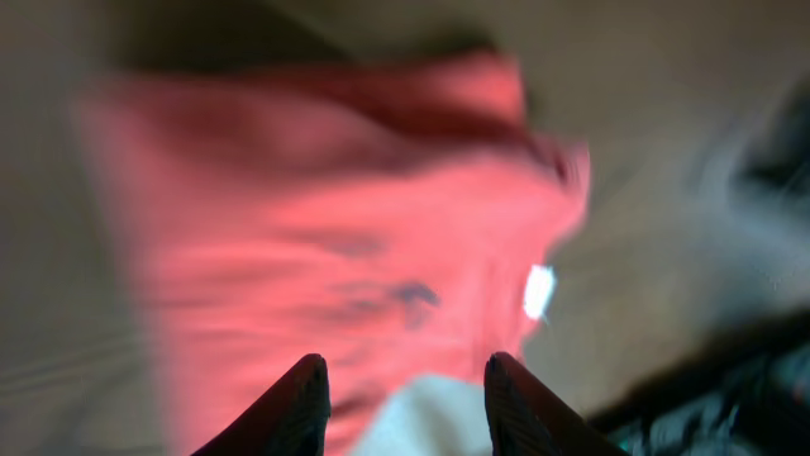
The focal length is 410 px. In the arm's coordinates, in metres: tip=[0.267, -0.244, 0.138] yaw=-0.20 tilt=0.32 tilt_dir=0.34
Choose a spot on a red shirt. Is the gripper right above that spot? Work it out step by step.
Red shirt: at (342, 217)
Spot straight below the gripper: (337, 220)
Gap right in the picture: about 0.002 m
Gap up in the picture: about 0.001 m
Picture right, in the arm's axes = (cos(yaw), sin(yaw)) = (cos(-0.20), sin(-0.20)) = (0.980, -0.199)
Picture up, in the arm's axes = (-sin(yaw), cos(yaw)) = (0.199, 0.980)
Move = gap right * picture right + gap up * picture up = 0.002 * (0.980, -0.199) + 0.001 * (0.199, 0.980) = (0.002, 0.001) m
New position = tip + move = (0.267, -0.244) + (0.002, 0.001) = (0.269, -0.243) m
Distance to move = sqrt(0.002^2 + 0.001^2) = 0.002 m
Lined up (within 0.02 m)? 0.002 < 0.02, so yes
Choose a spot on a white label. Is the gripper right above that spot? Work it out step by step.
White label: at (541, 291)
Spot straight below the gripper: (337, 220)
Gap right in the picture: about 0.139 m
Gap up in the picture: about -0.065 m
Picture right, in the arm's axes = (cos(yaw), sin(yaw)) = (cos(-0.20), sin(-0.20)) = (0.980, -0.199)
Picture up, in the arm's axes = (-sin(yaw), cos(yaw)) = (0.199, 0.980)
Move = gap right * picture right + gap up * picture up = 0.139 * (0.980, -0.199) + (-0.065) * (0.199, 0.980) = (0.123, -0.091) m
New position = tip + move = (0.267, -0.244) + (0.123, -0.091) = (0.390, -0.335) m
Distance to move = sqrt(0.123^2 + (-0.091)^2) = 0.153 m
Lined up (within 0.02 m)? 0.153 >= 0.02, so no
